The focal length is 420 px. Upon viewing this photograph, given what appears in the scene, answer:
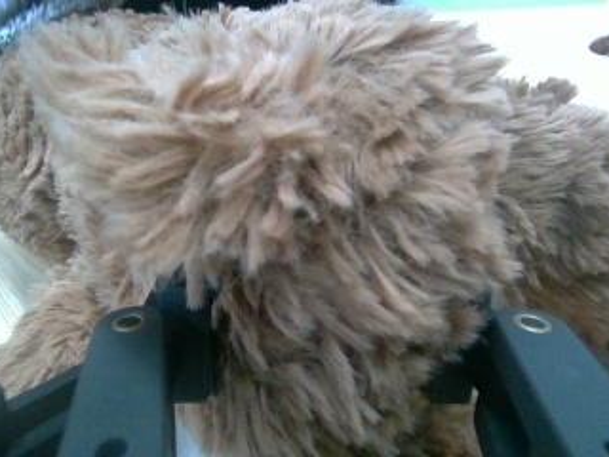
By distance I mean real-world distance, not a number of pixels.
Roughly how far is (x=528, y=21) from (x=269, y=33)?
385mm

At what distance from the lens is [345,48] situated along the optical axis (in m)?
0.08

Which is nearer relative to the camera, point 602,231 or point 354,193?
point 354,193

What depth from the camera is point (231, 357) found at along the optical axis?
0.08 meters

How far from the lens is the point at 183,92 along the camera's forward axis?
7.1cm

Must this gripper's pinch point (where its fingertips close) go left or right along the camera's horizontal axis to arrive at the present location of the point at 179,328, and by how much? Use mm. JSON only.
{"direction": "left", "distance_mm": 22}

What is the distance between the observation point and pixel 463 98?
7.8 cm

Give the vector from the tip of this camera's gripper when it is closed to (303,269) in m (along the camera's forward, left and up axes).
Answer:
(-0.043, -0.001, 0.000)

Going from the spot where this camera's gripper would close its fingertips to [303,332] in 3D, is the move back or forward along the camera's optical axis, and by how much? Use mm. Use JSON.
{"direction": "back", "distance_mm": 41}

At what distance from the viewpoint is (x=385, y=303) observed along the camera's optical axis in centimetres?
7.0

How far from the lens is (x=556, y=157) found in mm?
103

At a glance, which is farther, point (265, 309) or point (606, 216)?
point (606, 216)

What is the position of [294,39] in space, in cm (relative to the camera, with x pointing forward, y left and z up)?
(7.6, 0.2, 3.5)

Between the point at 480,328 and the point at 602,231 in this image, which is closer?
the point at 480,328

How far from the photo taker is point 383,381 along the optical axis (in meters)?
0.07

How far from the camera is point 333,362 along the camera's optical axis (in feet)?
0.24

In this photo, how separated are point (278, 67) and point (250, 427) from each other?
6.6cm

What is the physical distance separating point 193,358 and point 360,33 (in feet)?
0.22

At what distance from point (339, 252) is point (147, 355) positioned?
0.04 meters

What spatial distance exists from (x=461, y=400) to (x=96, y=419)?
0.206 ft

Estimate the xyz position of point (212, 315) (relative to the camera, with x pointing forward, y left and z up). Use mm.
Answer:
(75, 17, -16)

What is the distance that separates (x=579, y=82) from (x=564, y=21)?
0.378ft

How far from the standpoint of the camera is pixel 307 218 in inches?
2.66

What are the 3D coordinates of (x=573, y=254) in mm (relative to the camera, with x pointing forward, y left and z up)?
(108, -67, -6)

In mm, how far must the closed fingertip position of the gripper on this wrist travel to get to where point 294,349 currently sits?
42
